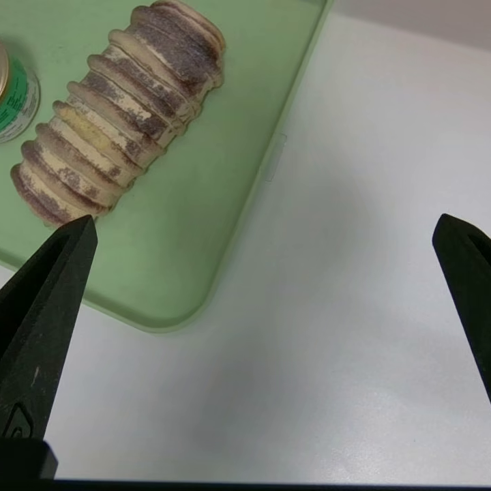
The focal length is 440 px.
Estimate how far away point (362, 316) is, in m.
0.248
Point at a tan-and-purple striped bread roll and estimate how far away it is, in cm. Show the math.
Location: (131, 106)
Endpoints: (80, 81), (163, 153)
Span in pixels = √((163 - 80)² + (153 - 81)²) = 110 px
True span ≈ 6.1 cm
Depth = focal length × true span / span in pixels = 440 × 6.1 / 110 = 24.4 cm
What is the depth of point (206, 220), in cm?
27.0
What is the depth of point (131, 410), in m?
0.264
